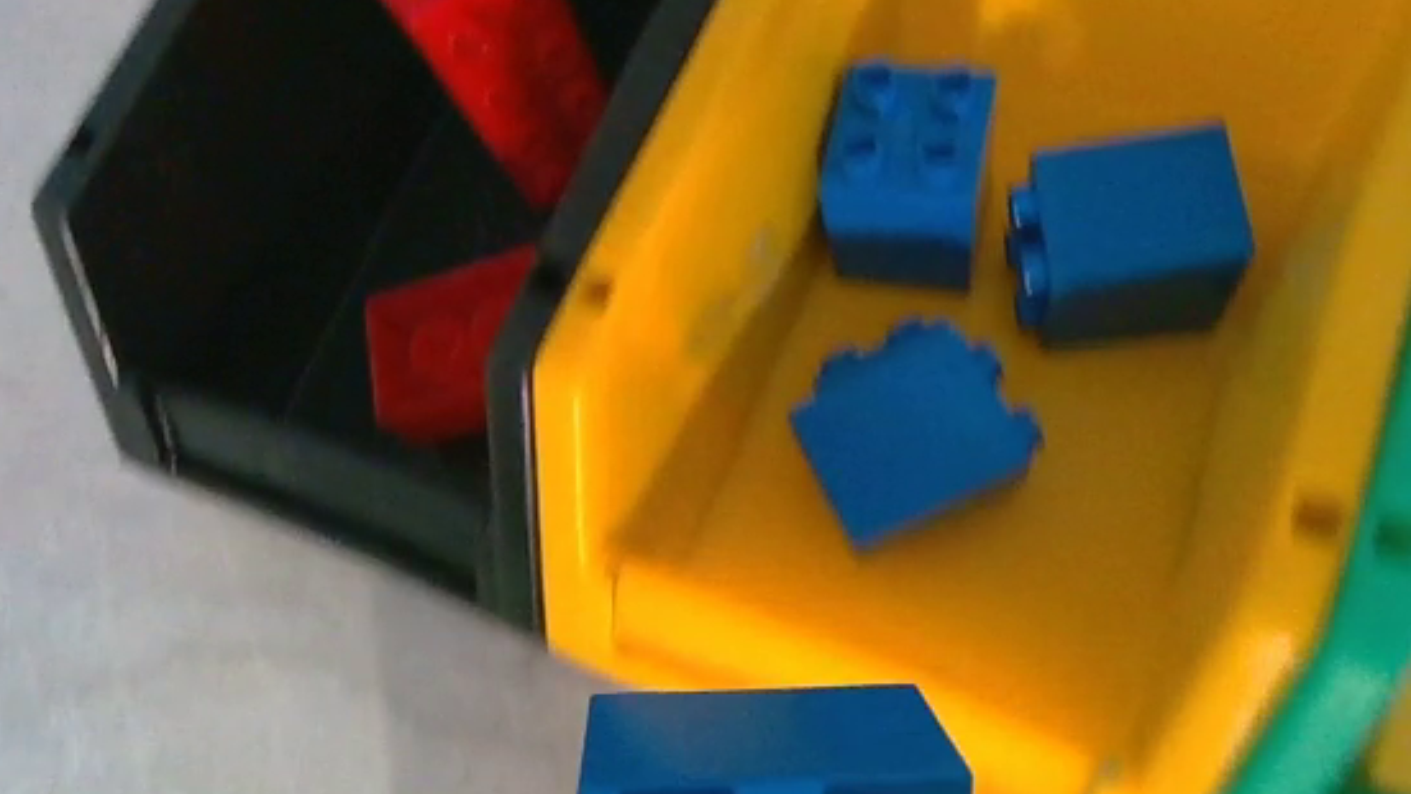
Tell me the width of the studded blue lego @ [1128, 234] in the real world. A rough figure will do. 45 millimeters
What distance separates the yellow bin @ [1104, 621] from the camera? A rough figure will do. 210 millimeters
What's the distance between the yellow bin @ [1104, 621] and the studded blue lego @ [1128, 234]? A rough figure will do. 78 millimeters
